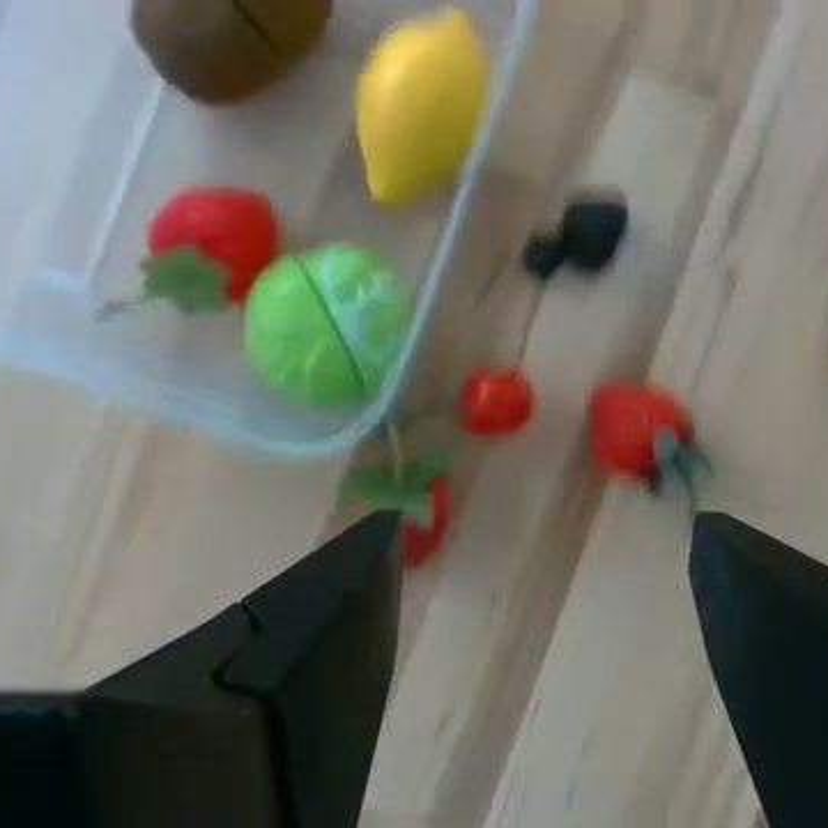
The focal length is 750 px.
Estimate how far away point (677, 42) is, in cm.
26.8
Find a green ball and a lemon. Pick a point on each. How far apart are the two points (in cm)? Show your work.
Green ball: at (325, 323), depth ≈ 21.8 cm
Lemon: at (422, 104), depth ≈ 22.5 cm
Offset in the image plane ≈ 7.3 cm
Depth offset = 22.5 − 21.8 = 0.7 cm
Distance = √(offset in the image plane² + depth offset²) = √(7.3² + 0.7²) = 7.3 cm
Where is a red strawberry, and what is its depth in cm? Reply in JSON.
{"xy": [210, 231], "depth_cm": 22.5}
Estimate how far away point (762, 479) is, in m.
0.261
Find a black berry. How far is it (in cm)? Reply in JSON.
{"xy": [576, 231], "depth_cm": 24.8}
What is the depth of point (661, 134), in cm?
26.6
